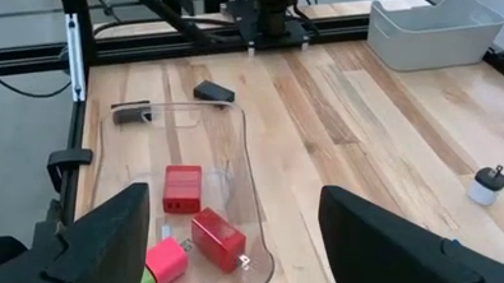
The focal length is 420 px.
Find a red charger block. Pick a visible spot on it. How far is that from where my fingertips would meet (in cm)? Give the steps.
Where the fingertips would meet: pixel (235, 202), depth ≈ 10.9 cm
Red charger block: pixel (184, 175), depth ≈ 52.0 cm
Ahead = object depth - fingertip depth = 52.0 - 10.9 = 41.1 cm
Right of the fingertips ≈ -2.5 cm
Down from the fingertips ≈ 3.6 cm
Straight-line distance = √(ahead² + right² + down²) = √(41.1² + (-2.5)² + 3.6²) = 41.3 cm
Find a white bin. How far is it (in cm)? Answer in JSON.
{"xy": [428, 37], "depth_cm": 69.6}
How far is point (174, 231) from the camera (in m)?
0.492
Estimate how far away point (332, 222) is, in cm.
9.7
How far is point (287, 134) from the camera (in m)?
0.623
